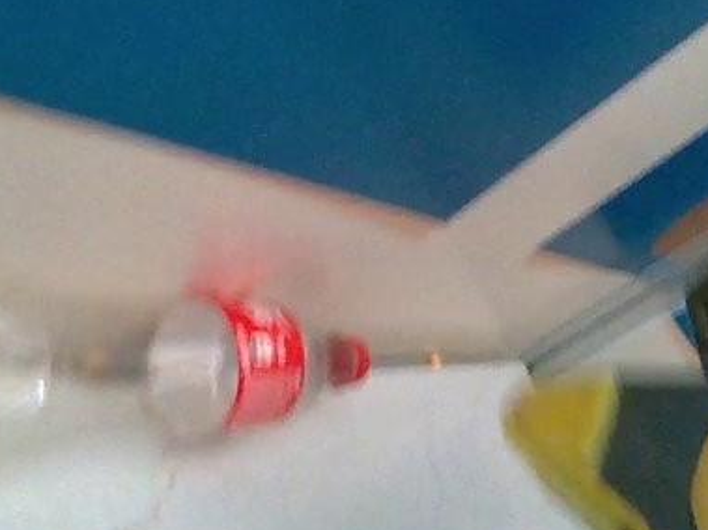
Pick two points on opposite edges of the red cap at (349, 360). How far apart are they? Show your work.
Actual span ~ 2.8 cm
Opposite edges: (349, 336), (349, 383)
Apparent span = 383 - 336 = 47 px
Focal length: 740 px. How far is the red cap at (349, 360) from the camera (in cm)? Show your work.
Depth = focal length * actual span / apparent span = 740 * 2.8 / 47 = 44.1 cm
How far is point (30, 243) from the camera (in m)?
0.261
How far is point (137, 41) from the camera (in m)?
0.207
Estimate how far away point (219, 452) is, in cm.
35.8
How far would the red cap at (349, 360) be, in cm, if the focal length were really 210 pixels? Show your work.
Depth = focal length * actual span / apparent span = 210 * 2.8 / 47 = 12.5 cm
